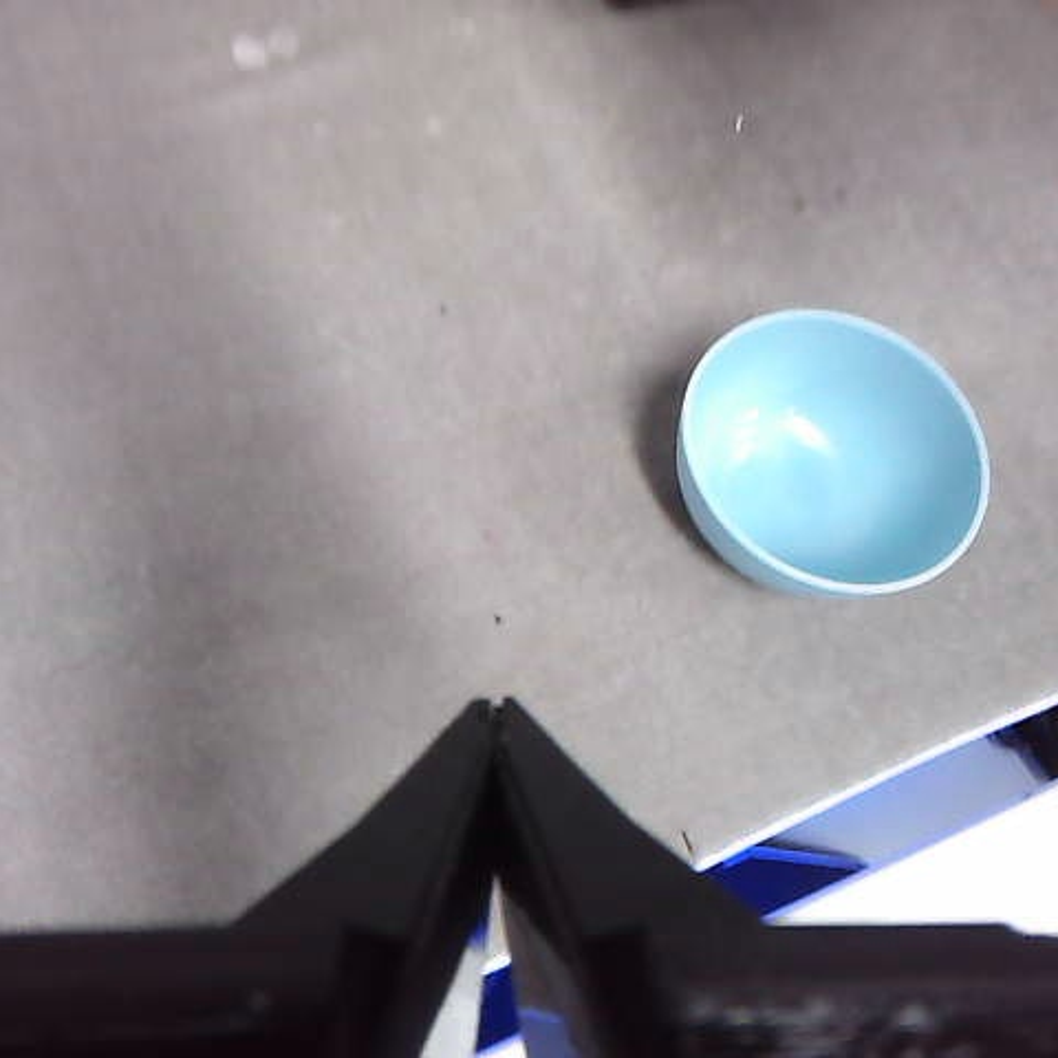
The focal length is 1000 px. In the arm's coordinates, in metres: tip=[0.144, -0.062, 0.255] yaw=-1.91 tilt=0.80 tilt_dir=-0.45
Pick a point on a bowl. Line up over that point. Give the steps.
Bowl: at (834, 450)
Spot straight below the gripper: (421, 921)
Gap right in the image ≈ 0.172 m
Gap up in the image ≈ 0.186 m
Image right, in the arm's axes = (cos(yaw), sin(yaw)) = (cos(-1.91), sin(-1.91)) = (-0.333, -0.943)
Image up, in the arm's axes = (-sin(yaw), cos(yaw)) = (0.943, -0.333)
Move = gap right × image right + gap up × image up = 0.172 × (-0.333, -0.943) + 0.186 × (0.943, -0.333) = (0.118, -0.224) m
Target = tip + move = (0.144, -0.062) + (0.118, -0.224) = (0.262, -0.286) m
Length of the move = √(0.118² + (-0.224)²) = 0.253 m
Already lined up (within 0.02 m)? 0.253 ≥ 0.02, so no
